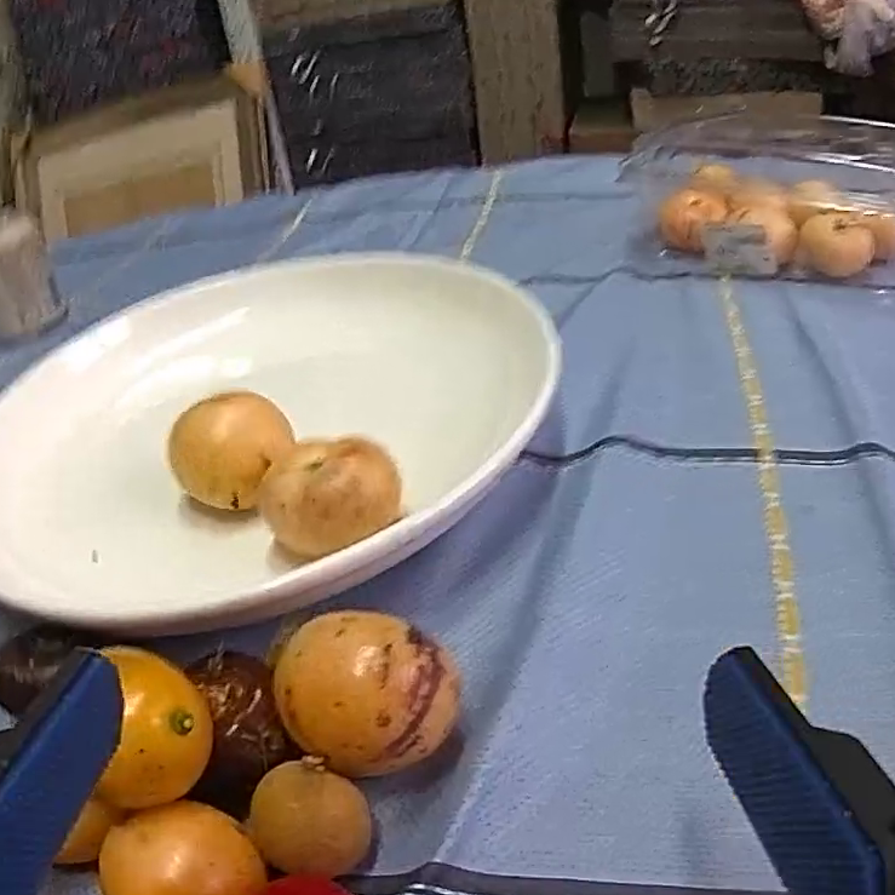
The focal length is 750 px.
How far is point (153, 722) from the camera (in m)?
0.143
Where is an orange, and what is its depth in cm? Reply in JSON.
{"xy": [164, 752], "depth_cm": 14.3}
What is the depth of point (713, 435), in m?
0.269
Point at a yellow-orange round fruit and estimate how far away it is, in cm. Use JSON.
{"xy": [365, 692], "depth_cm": 15.8}
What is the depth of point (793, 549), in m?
0.214
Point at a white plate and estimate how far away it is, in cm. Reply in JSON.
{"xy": [62, 511], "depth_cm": 28.8}
